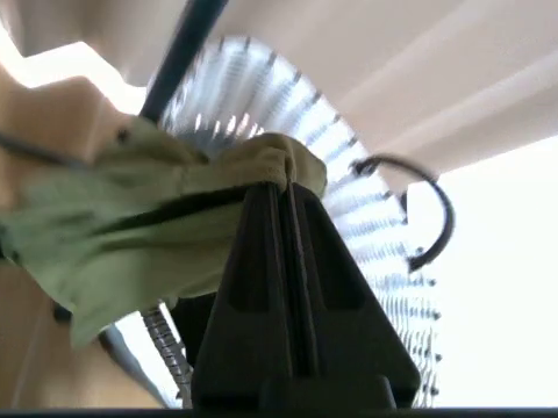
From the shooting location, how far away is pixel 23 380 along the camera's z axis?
0.59m

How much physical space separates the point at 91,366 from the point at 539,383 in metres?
0.83

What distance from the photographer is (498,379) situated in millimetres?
785

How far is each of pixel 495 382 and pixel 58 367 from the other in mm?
842

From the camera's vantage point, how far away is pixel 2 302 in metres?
0.59

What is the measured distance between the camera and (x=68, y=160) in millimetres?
687

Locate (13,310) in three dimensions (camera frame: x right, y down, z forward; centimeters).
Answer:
(-44.3, 17.0, 59.3)

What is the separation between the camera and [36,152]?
648 mm

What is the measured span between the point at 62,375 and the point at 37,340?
75 millimetres

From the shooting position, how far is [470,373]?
82.9cm

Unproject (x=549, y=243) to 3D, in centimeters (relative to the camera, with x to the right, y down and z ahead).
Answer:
(51.6, 6.6, 75.1)

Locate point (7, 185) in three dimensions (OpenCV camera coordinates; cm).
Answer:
(-46.8, -4.1, 61.3)

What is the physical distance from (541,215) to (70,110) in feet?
3.05

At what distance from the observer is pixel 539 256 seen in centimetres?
75.8

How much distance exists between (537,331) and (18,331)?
3.083 ft

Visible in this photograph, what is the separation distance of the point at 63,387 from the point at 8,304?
0.17 m

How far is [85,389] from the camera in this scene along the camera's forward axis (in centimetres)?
63.7

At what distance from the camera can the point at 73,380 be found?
0.63 meters
